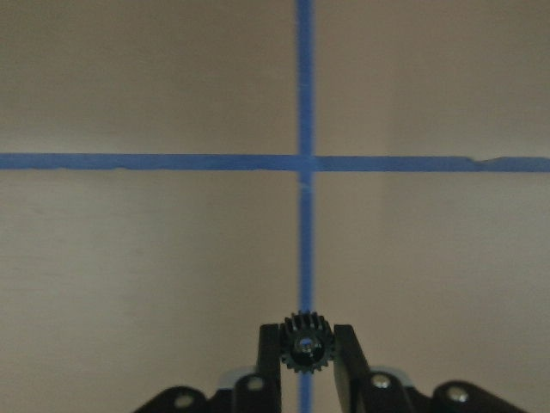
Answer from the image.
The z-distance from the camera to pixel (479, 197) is 0.27m.
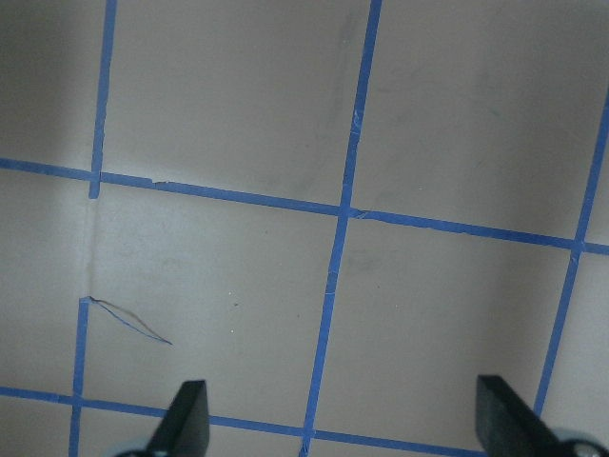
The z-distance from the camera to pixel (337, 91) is 0.42m.
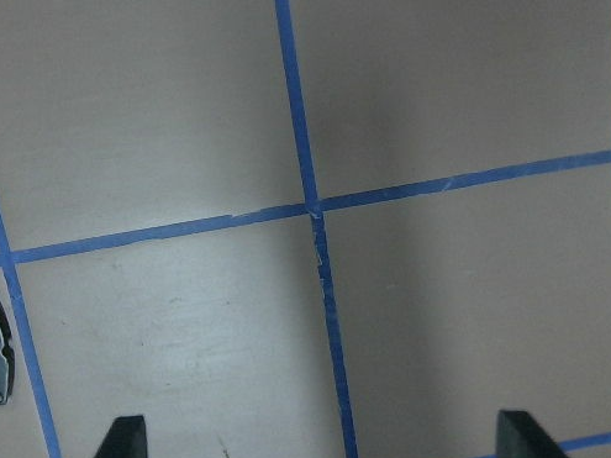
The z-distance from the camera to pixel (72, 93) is 0.41m.
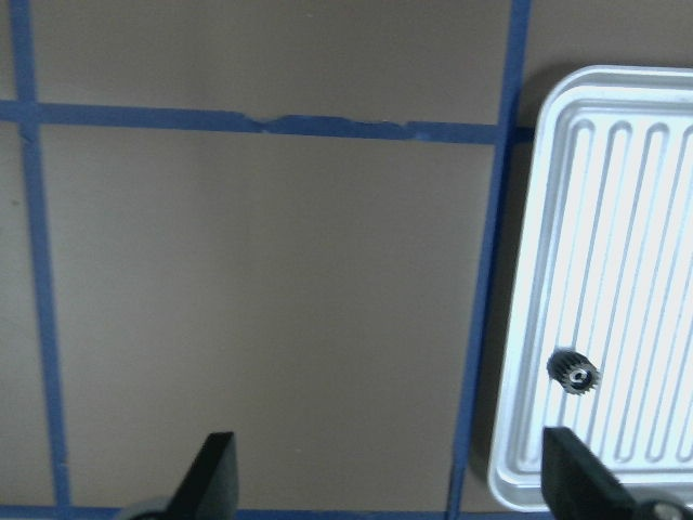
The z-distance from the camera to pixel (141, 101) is 0.25m.
